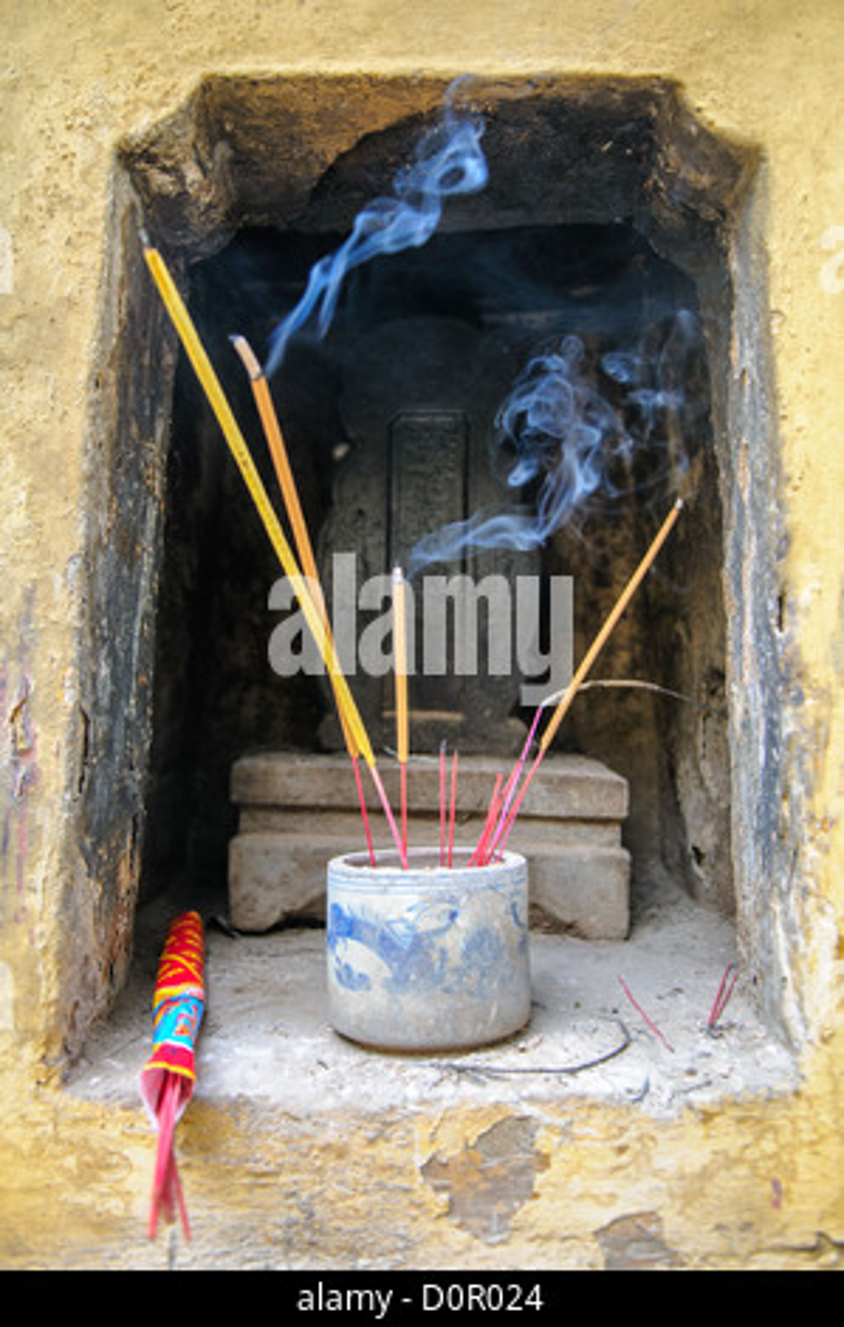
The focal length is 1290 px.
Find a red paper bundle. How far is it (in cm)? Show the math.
Position in the image: (173, 1054)
Opposite edges: (151, 1238), (184, 913)
Span in pixels = √((184 − 151)² + (1238 − 913)²) = 327 px
Real span ≈ 18.7 cm
Distance from the camera = focal length × real span ÷ span in pixels = 1290 × 18.7 ÷ 327 = 73.8 cm
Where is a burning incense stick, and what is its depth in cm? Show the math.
Position in the image: (263, 509)
Opposite edges: (151, 249), (405, 859)
Span in pixels = √((405 − 151)² + (859 − 249)²) = 661 px
Real span ≈ 34.2 cm
Distance from the camera = focal length × real span ÷ span in pixels = 1290 × 34.2 ÷ 661 = 66.7 cm
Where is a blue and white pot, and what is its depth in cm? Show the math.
Position in the image: (427, 950)
Opposite edges: (328, 935), (529, 964)
Span in pixels = √((529 − 328)² + (964 − 935)²) = 203 px
Real span ≈ 11.5 cm
Distance from the camera = focal length × real span ÷ span in pixels = 1290 × 11.5 ÷ 203 = 73.1 cm
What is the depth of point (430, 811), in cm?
100.9
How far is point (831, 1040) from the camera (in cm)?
70.5
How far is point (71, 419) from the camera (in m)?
0.752
